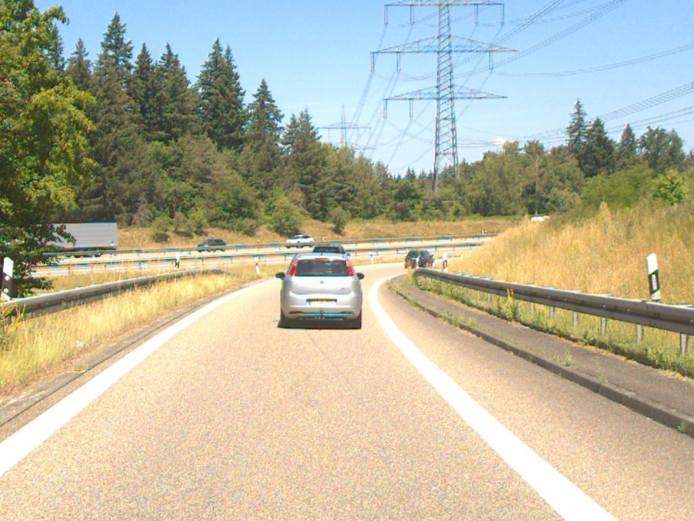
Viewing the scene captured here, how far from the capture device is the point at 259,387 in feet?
46.9

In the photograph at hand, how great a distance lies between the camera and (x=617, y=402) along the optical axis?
13.2 m

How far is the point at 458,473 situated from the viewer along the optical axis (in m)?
8.66

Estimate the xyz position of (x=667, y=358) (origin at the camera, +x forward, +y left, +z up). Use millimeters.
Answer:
(15108, -3853, -1120)

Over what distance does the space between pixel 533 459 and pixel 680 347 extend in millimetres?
7443

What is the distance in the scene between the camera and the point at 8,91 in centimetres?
2514

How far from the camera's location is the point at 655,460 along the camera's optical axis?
9.58 meters

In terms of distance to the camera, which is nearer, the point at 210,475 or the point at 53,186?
the point at 210,475

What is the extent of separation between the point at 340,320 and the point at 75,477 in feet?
52.9

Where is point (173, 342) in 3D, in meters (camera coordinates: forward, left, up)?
(20.76, 2.92, -1.31)

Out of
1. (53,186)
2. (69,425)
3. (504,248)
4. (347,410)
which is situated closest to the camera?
(69,425)

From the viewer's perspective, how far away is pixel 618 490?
830cm

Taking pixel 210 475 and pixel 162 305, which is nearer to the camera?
pixel 210 475

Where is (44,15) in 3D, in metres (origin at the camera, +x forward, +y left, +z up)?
(27.85, 6.86, 5.29)

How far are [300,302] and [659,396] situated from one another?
11.8 metres

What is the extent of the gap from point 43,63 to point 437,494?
2156 centimetres

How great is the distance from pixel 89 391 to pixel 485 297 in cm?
2104

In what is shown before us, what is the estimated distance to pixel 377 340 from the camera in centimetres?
2168

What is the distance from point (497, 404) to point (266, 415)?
261 centimetres

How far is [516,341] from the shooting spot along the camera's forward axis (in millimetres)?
20194

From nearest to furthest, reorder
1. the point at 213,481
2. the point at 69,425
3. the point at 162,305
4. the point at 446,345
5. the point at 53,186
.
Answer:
the point at 213,481 → the point at 69,425 → the point at 446,345 → the point at 53,186 → the point at 162,305

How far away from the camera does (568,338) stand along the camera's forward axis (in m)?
20.2

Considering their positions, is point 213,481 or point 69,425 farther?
point 69,425
